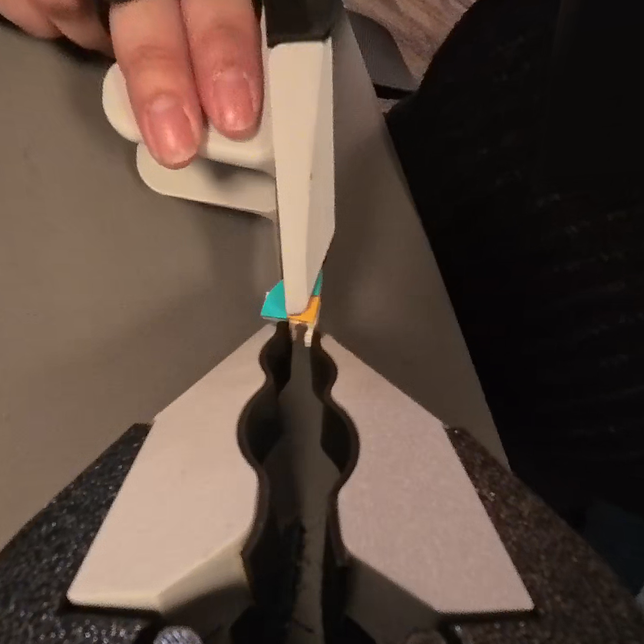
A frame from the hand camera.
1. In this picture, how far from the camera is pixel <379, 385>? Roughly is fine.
Roughly 4 inches from the viewpoint.
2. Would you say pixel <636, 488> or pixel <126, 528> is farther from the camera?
It's pixel <636, 488>.
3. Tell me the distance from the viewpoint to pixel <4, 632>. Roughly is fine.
Its depth is about 2 inches.
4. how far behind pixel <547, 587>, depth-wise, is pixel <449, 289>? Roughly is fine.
Approximately 8 inches.
